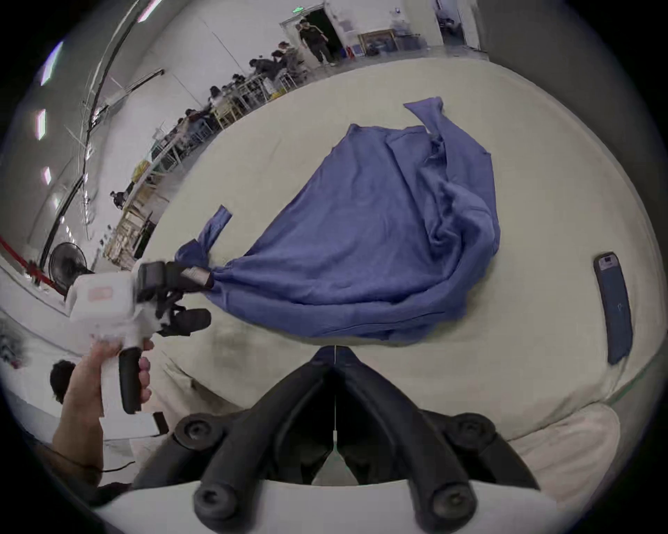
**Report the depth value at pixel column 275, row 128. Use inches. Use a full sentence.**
The estimated depth of pixel column 275, row 128 from the camera is 23.5in.

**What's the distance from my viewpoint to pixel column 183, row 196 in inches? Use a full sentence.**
In this image, the depth of pixel column 183, row 196 is roughly 29.9in.

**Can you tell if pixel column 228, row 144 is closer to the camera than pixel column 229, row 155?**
No

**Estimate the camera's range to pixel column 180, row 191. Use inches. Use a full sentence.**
Pixel column 180, row 191 is at a depth of 33.4in.

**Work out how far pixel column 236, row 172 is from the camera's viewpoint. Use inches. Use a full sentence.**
Looking through the camera, pixel column 236, row 172 is about 21.3in away.

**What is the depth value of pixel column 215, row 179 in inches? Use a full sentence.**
Seen from the camera, pixel column 215, row 179 lies at a depth of 24.1in.

